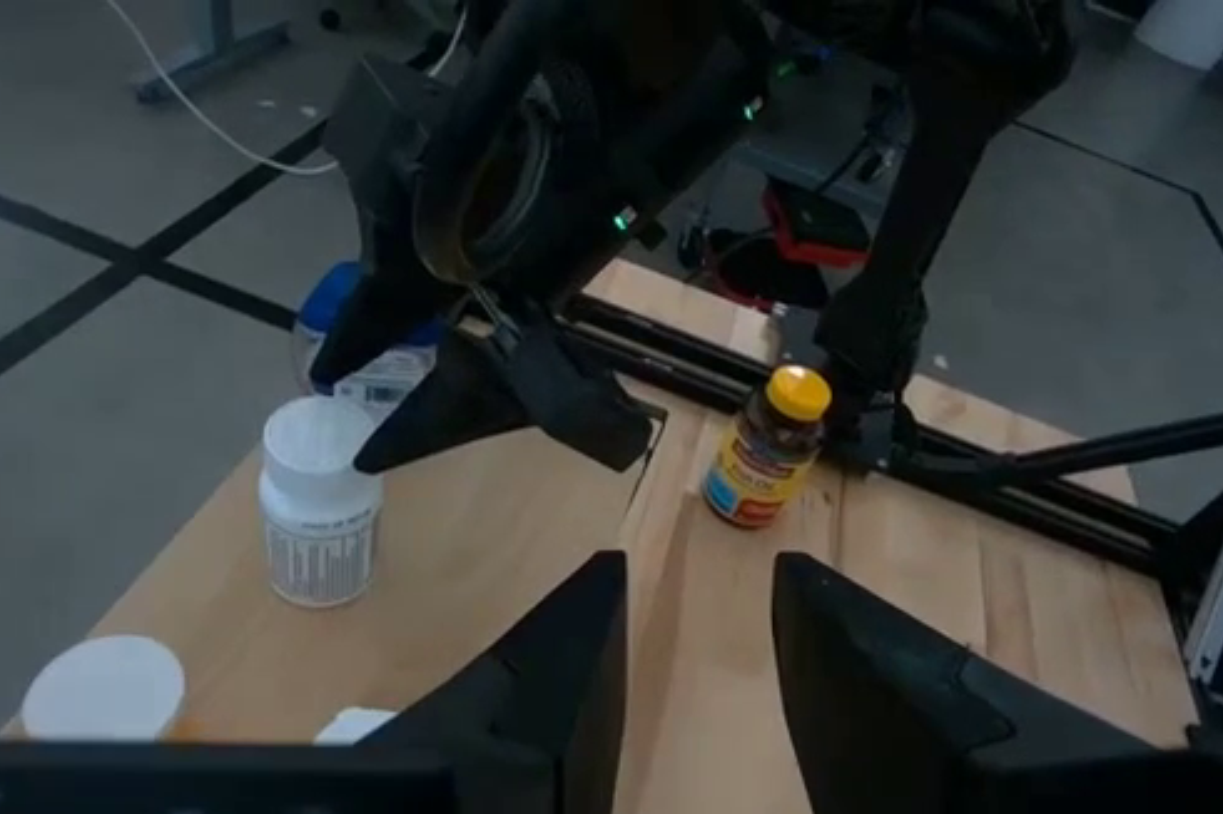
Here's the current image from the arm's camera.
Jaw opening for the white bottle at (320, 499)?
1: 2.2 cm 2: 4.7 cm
2
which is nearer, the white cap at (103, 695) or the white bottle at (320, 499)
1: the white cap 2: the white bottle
1
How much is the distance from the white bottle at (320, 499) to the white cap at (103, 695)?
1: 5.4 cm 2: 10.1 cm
2
